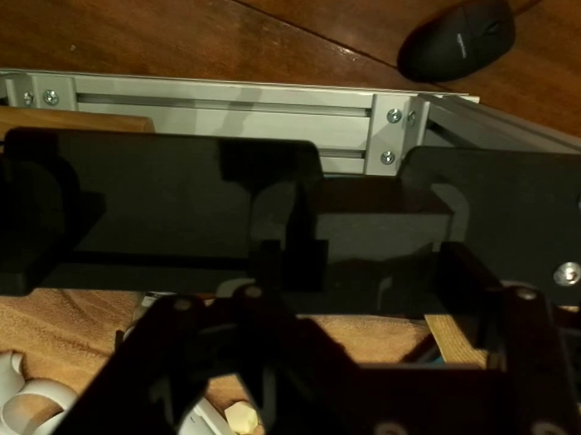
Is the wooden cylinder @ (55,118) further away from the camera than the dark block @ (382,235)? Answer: Yes
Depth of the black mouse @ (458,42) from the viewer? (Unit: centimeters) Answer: Around 41.0 centimeters.
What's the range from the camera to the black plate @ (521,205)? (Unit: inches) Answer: It's about 8.5 inches away.
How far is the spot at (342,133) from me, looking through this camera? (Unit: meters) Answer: Somewhere near 0.428 meters.
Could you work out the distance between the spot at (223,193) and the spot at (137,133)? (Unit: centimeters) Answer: They're about 4.6 centimeters apart.
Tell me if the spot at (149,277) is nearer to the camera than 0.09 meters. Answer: No
